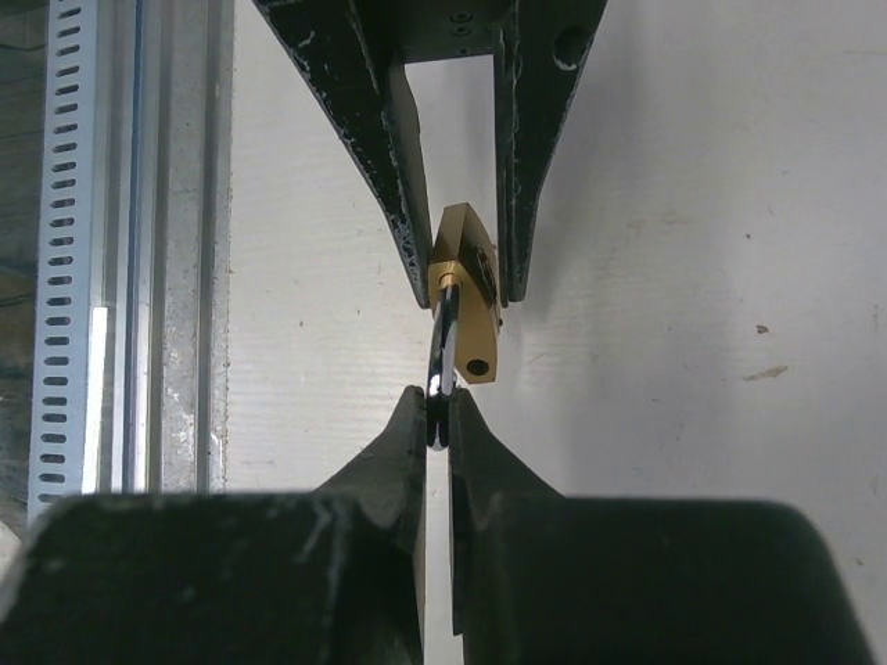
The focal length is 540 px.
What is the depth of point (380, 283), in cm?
24.1
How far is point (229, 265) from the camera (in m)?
0.263
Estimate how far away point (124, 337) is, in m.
0.280
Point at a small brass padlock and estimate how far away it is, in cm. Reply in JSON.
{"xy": [463, 256], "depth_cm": 15.7}
